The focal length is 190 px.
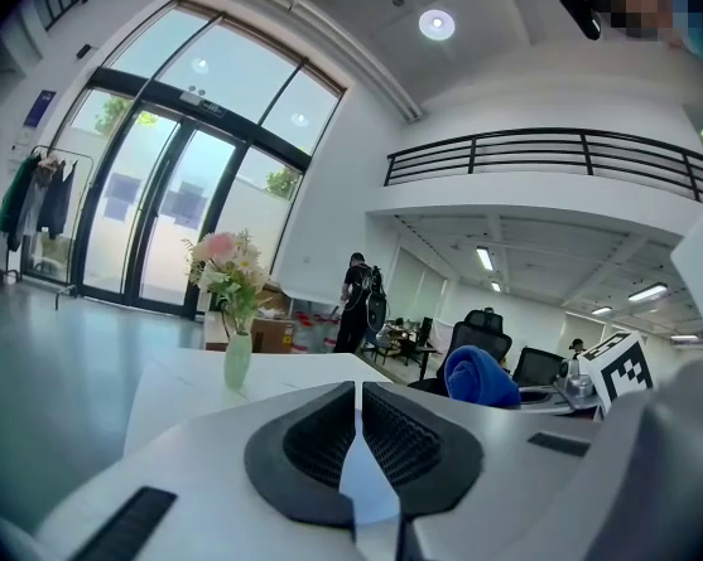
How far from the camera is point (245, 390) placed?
0.356 metres

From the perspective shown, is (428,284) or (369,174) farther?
(428,284)

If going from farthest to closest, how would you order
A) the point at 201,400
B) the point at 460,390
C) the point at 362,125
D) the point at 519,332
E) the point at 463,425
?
the point at 519,332 → the point at 362,125 → the point at 201,400 → the point at 460,390 → the point at 463,425

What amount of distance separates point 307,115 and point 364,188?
1.541 meters

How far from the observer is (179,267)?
187.9cm

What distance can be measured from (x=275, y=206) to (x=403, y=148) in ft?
8.857

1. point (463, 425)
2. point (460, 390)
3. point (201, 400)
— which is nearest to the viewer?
point (463, 425)

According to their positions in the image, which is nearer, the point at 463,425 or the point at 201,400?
the point at 463,425

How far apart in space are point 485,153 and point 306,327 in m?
3.346

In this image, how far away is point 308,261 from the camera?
269.7 cm

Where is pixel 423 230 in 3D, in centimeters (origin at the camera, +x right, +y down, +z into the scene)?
(151.3, -107.9, 382.5)

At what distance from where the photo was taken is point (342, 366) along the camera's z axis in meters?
0.654

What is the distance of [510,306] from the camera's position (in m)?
4.518

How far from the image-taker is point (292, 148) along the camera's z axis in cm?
244.5

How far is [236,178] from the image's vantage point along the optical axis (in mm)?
2143

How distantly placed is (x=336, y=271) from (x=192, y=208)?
7.106ft

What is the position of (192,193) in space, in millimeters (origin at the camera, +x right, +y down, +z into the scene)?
(-1917, -1069, 1824)

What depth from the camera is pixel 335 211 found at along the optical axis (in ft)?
9.317

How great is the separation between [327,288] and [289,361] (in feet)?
7.876

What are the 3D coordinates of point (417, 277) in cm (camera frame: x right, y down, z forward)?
(171.5, -7.4, 482.5)

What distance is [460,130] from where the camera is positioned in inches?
96.20

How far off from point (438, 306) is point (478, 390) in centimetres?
632.1

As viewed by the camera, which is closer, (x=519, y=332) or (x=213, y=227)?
(x=213, y=227)
